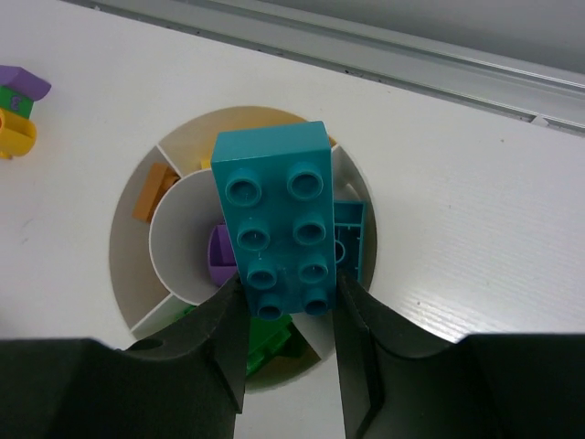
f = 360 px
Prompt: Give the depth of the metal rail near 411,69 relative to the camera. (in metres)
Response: About 0.288 metres

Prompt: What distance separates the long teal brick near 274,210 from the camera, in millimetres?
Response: About 103 millimetres

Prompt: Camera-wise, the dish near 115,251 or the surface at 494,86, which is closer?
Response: The dish near 115,251

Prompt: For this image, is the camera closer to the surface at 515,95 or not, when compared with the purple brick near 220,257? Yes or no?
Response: No

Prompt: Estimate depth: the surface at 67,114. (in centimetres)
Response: About 34.1 centimetres

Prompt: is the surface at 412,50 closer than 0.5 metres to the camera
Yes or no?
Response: Yes

